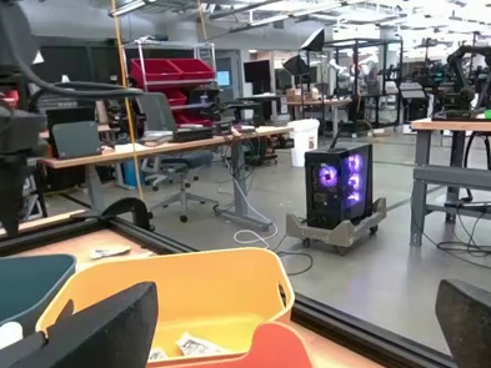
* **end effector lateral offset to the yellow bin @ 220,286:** 5.0 centimetres to the left.
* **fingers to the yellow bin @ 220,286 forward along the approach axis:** 29.4 centimetres.
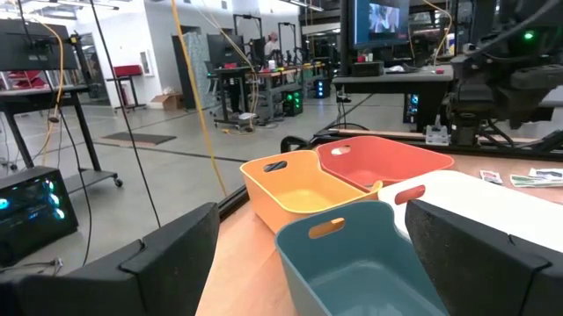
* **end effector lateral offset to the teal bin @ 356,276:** 7.4 centimetres to the right.
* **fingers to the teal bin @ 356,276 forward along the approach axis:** 17.0 centimetres.
